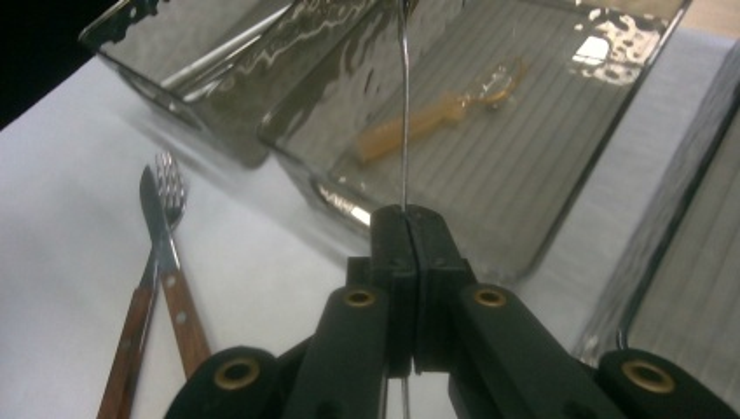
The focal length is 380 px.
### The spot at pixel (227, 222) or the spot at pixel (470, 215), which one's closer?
spot at pixel (470, 215)

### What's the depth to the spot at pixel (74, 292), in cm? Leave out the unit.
27.1

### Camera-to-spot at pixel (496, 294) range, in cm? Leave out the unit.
7.4

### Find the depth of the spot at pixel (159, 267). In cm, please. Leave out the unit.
25.9

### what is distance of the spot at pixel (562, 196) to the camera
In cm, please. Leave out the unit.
23.0

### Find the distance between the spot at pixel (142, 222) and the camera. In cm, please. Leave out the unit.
28.8

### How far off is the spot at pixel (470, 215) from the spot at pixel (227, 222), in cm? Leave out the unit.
16.9

